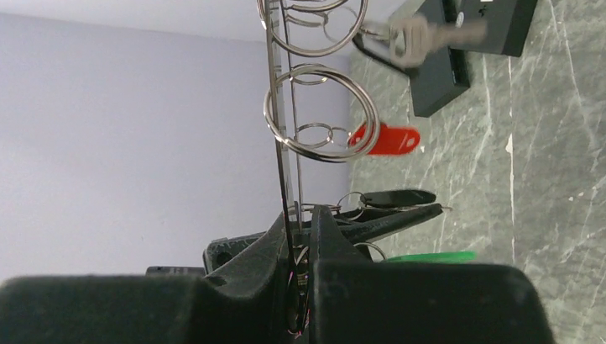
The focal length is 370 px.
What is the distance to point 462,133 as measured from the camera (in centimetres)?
47.7

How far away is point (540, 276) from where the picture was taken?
1.156 ft

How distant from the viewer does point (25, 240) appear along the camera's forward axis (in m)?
0.738

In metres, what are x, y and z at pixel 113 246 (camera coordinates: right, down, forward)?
(-0.387, 0.151, 0.770)

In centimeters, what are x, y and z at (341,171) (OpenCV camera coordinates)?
(9.6, -0.3, 89.8)

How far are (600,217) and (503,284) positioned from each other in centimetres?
35.5

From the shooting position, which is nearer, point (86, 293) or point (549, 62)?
point (86, 293)

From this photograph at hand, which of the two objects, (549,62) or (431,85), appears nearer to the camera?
(549,62)

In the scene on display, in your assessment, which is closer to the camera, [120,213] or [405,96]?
[405,96]

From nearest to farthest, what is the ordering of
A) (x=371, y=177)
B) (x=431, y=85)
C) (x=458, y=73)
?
(x=458, y=73), (x=431, y=85), (x=371, y=177)

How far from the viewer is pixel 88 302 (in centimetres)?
3.3

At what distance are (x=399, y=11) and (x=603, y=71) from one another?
42.7 centimetres

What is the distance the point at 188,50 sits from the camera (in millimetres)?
828

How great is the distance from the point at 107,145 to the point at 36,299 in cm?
84.1

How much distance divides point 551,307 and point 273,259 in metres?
0.372

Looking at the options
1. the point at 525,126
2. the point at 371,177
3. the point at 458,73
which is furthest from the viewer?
the point at 371,177

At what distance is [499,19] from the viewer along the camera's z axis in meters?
0.381

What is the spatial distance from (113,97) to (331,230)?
2.671ft

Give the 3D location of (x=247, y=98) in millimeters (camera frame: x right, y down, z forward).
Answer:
(-129, -170, 853)

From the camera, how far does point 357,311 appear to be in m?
0.031

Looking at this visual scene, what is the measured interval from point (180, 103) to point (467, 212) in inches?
24.96

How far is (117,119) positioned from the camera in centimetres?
78.7

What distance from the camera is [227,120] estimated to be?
839 millimetres
